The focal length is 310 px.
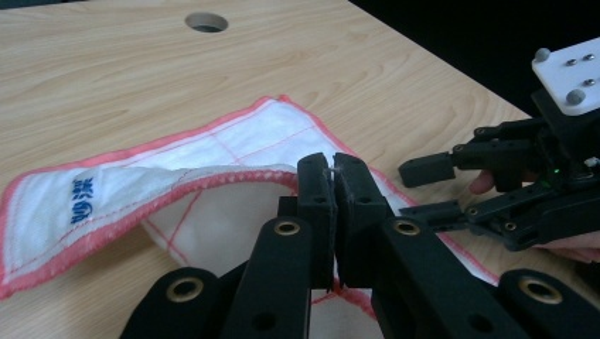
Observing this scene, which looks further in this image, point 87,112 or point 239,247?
point 87,112

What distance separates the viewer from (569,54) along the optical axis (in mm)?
166

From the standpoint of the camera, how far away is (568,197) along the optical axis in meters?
0.170

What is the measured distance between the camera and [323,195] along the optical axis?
83 millimetres

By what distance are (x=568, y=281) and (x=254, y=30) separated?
394 mm

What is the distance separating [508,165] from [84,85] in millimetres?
344

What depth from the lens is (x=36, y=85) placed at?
0.818 ft

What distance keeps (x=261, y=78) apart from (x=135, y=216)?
21.0cm

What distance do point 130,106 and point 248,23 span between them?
197 mm

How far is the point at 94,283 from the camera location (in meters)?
0.168

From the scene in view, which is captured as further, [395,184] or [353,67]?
[353,67]

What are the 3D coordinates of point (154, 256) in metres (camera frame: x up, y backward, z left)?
(-0.052, -0.184, 0.087)

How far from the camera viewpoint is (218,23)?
380mm

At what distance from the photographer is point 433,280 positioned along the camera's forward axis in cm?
5.5

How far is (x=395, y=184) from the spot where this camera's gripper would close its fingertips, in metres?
0.163

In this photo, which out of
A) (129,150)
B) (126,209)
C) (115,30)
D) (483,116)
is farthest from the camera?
(483,116)

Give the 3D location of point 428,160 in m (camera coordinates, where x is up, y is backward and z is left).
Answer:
(0.008, -0.243, -0.101)

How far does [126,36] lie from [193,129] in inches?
6.08

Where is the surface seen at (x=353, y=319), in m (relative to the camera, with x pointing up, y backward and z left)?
(-0.090, -0.184, -0.032)

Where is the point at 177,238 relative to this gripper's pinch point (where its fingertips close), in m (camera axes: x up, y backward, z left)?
(-0.033, -0.070, 0.083)

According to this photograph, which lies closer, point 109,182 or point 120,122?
point 109,182

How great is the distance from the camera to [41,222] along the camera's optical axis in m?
0.156

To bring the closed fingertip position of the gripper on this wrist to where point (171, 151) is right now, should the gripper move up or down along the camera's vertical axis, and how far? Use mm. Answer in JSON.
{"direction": "up", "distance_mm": 21}

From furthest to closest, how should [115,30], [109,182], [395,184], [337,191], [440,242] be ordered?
[115,30], [395,184], [109,182], [337,191], [440,242]

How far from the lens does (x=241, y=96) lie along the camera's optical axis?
29.2cm

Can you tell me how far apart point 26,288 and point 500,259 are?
0.980ft

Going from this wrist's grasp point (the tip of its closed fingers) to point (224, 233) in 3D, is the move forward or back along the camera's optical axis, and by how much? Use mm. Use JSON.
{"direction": "forward", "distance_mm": 68}
